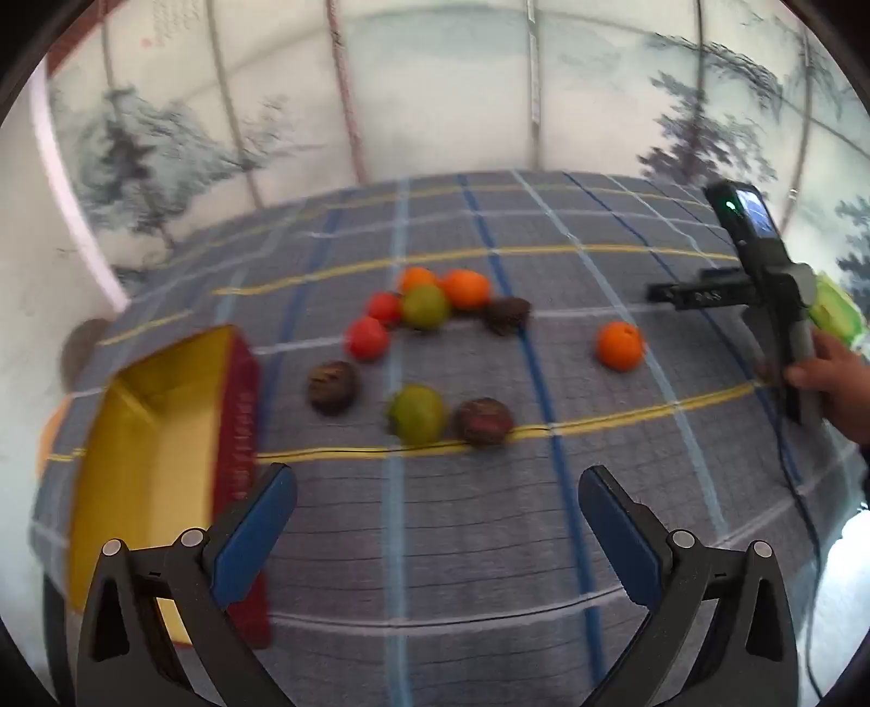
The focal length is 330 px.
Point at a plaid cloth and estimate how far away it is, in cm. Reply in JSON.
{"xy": [435, 544], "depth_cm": 18.4}
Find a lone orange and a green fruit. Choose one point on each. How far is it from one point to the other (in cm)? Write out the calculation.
Lone orange: pixel (620, 346), depth ~ 25.4 cm
Green fruit: pixel (426, 308), depth ~ 30.9 cm
Offset across the image ~ 17.1 cm
Depth offset = 30.9 - 25.4 = 5.5 cm
Distance = sqrt(offset across the image**2 + depth offset**2) = sqrt(17.1**2 + 5.5**2) = 18.0 cm
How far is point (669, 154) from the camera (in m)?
0.67
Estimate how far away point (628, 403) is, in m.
0.24
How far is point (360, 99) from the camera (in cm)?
67.8
